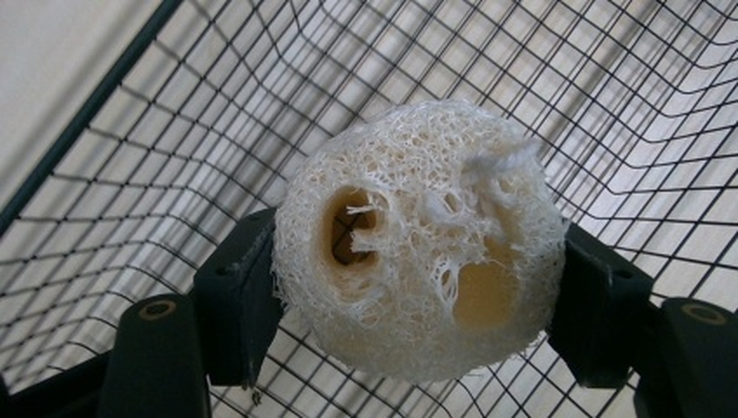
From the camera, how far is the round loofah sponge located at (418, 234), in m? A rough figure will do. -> 0.06m.
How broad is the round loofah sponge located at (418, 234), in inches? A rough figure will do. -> 2in.
